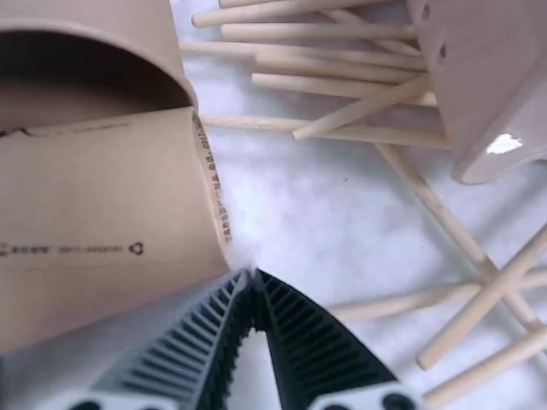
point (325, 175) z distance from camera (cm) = 14.8
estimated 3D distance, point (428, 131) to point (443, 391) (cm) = 8.8
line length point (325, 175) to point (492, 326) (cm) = 7.7
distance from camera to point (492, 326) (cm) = 13.0
